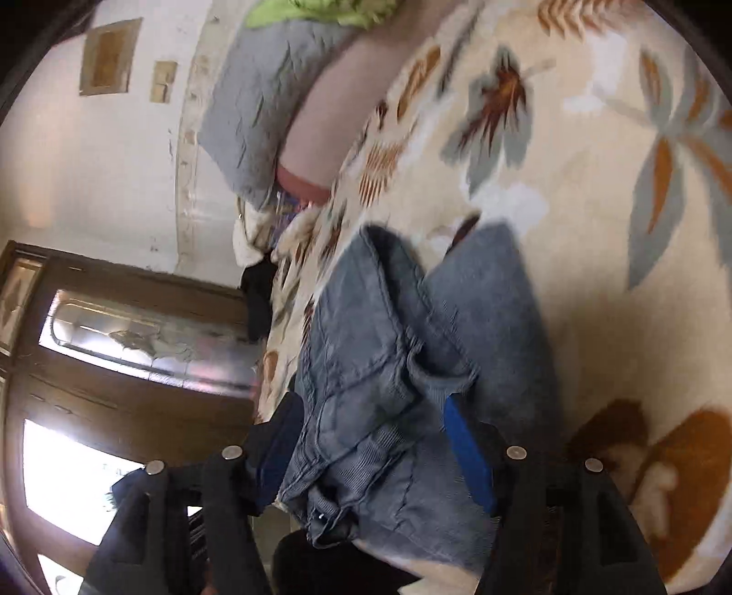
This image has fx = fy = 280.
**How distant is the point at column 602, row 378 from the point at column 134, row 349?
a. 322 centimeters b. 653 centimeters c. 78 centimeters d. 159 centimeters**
d.

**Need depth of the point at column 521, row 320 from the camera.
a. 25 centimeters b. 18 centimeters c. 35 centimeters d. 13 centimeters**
d.

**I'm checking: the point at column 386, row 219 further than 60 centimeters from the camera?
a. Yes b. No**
b.

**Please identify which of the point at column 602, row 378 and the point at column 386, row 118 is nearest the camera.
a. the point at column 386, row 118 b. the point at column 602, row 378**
b.

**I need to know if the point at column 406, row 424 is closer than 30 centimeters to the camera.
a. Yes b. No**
a.

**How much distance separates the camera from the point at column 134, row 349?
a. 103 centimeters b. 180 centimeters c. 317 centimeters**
a.

